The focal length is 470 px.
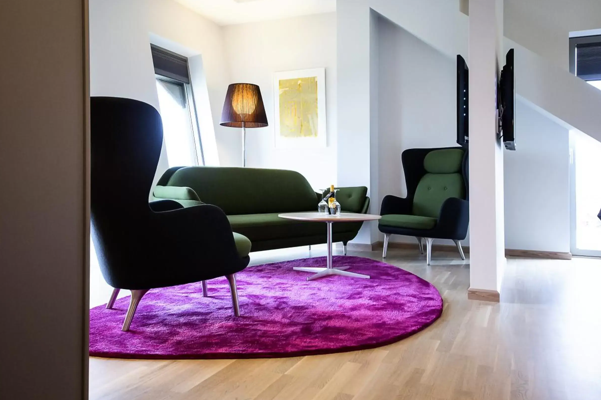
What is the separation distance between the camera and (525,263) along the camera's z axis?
13.9ft

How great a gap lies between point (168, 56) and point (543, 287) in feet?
14.8

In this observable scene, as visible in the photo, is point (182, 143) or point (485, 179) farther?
point (182, 143)

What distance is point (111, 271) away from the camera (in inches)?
85.7

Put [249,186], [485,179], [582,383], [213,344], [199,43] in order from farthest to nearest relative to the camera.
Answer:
[199,43] → [249,186] → [485,179] → [213,344] → [582,383]

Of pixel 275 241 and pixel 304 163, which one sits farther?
pixel 304 163

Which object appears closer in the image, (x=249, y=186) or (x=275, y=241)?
(x=275, y=241)

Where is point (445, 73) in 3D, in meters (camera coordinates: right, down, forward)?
(1.57, -1.37, 4.96)

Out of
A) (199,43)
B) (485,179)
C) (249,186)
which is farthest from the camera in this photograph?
(199,43)

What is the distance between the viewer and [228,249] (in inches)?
93.3

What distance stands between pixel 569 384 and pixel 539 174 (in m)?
3.44

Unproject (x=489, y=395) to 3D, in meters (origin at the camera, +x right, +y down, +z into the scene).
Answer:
(0.63, 0.65, 1.56)

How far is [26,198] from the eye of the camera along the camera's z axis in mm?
1071

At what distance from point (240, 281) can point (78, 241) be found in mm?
2273

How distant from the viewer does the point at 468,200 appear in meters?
4.45

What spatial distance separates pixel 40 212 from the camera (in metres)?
1.10

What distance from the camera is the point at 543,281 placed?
136 inches

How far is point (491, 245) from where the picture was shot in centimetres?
287

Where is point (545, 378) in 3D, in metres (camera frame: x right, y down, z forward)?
(0.89, 0.65, 1.69)

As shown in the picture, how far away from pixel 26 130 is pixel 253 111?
4005 millimetres

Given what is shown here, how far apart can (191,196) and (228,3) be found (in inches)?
110

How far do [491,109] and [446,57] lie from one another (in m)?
2.30

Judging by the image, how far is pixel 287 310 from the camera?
2.63 m
